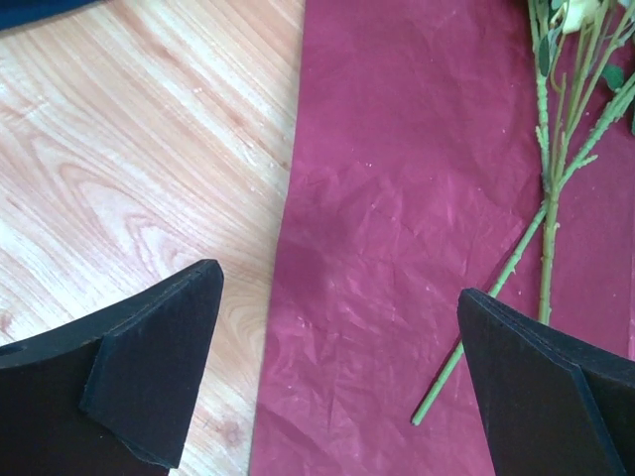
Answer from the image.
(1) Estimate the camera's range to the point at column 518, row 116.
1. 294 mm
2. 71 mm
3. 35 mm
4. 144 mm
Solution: 1
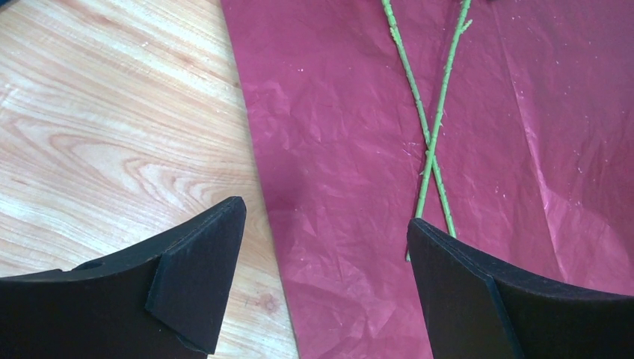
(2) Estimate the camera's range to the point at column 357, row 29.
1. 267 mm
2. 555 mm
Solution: 1
